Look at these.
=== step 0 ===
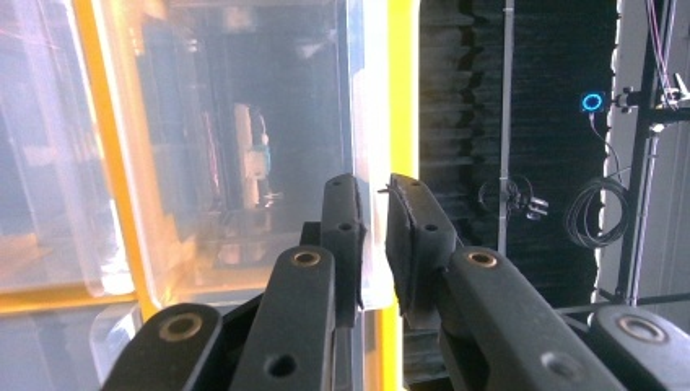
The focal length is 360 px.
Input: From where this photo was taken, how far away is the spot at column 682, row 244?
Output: Estimated at 7.4 ft.
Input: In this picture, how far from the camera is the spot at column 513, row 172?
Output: 6.4 ft from the camera.
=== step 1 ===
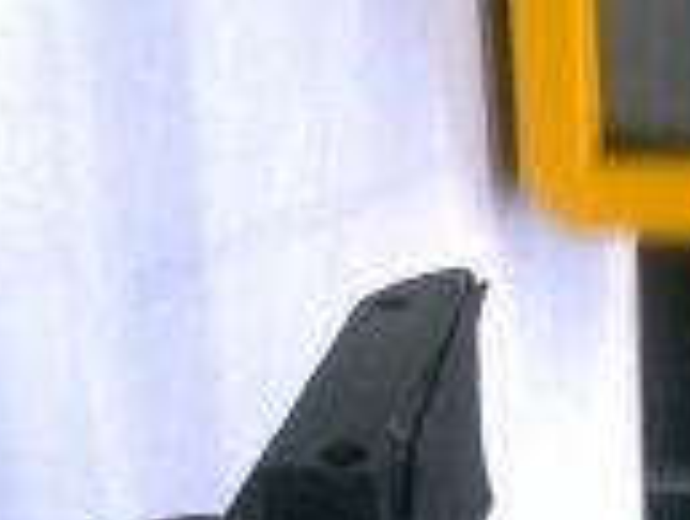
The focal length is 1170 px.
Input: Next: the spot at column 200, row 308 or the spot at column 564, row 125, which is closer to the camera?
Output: The spot at column 200, row 308 is nearer.
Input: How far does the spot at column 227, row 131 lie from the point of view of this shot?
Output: About 0.6 ft from the camera.
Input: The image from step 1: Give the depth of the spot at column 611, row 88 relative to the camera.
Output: 0.9 ft, roughly.
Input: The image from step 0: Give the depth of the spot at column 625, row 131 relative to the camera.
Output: 6.4 ft, roughly.
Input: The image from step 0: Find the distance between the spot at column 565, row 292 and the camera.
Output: It's 6.9 ft away.
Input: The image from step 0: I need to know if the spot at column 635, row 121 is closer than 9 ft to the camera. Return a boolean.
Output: true
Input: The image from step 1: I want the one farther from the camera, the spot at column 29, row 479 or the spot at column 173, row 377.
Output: The spot at column 173, row 377 is further away.
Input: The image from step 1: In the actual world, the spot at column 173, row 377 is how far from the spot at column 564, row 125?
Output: Approximately 0.4 ft.
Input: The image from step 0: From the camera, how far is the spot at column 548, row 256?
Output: Maybe 6.7 ft.
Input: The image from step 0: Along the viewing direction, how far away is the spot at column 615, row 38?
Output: 6.4 ft.
